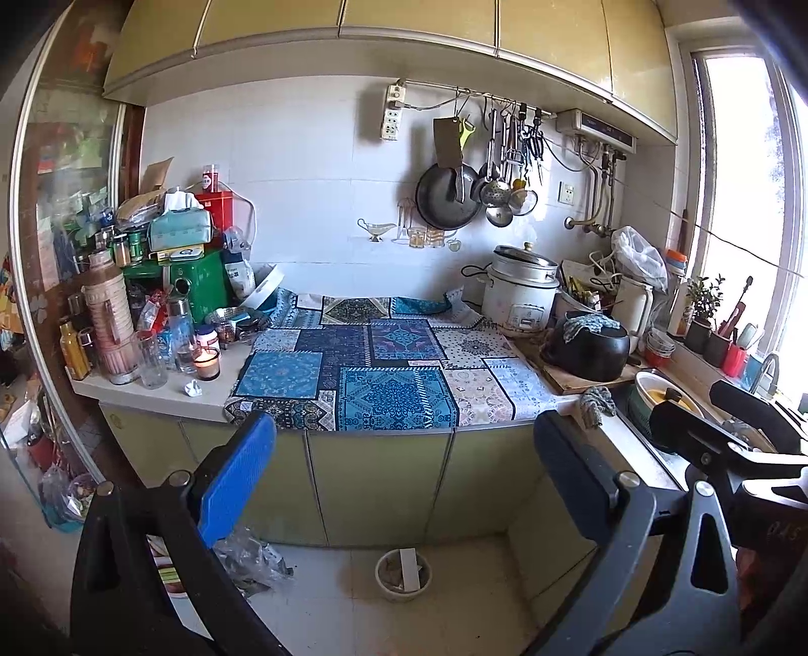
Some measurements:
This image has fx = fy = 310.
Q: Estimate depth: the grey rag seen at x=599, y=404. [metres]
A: That's 0.636 metres.
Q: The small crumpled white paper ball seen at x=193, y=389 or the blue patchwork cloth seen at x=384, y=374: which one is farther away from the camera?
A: The blue patchwork cloth is further.
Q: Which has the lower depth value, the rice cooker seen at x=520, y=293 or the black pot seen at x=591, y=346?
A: The black pot.
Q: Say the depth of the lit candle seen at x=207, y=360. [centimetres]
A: Its depth is about 61.5 centimetres.
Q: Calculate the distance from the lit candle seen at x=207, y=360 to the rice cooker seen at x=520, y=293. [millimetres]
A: Straight line: 875 millimetres.
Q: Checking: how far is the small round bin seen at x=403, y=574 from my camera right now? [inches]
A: Somewhere near 29.1 inches.
